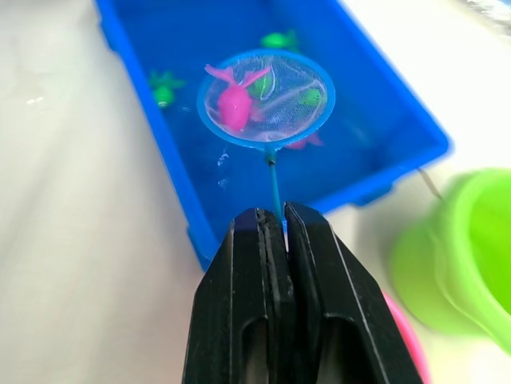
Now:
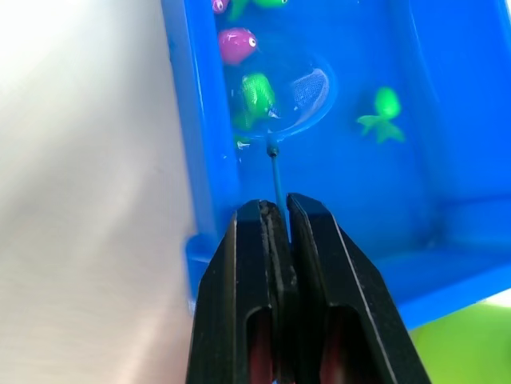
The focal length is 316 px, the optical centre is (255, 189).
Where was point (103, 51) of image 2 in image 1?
[138, 140]
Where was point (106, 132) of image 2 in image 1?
[153, 185]
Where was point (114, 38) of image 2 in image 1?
[142, 130]
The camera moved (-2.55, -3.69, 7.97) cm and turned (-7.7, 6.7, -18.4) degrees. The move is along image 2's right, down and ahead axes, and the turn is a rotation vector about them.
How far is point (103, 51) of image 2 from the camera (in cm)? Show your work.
Same point in image 1: (138, 140)
Lens distortion: small
Without the rotation = (138, 140) rotated by (7.7, -6.7, 18.4) degrees = (120, 48)
Shift in x = 120 - 103 = 17 px
Pixels from centre = 120 - 255 = -135 px
Depth = (focal length * move right - pixels from centre * move ahead) / shift = (316 * (-2.55) - (-135) * 7.97) / 17 = (-805.8 - (-1075.95)) / 17 = 270.15 / 17 = 15.9 cm
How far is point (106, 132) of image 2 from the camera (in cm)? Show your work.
Same point in image 1: (153, 185)
Lens distortion: small
Without the rotation = (153, 185) rotated by (7.7, -6.7, 18.4) degrees = (123, 101)
Shift in y = 101 - 132 = -31 px
Pixels from centre = 101 - 189 = -88 px
Depth = (focal length * move down - pixels from centre * move ahead) / shift = (316 * (-3.69) - (-88) * 7.97) / (-31) = (-1166.04 - (-701.36)) / (-31) = -464.68 / (-31) = 15.0 cm
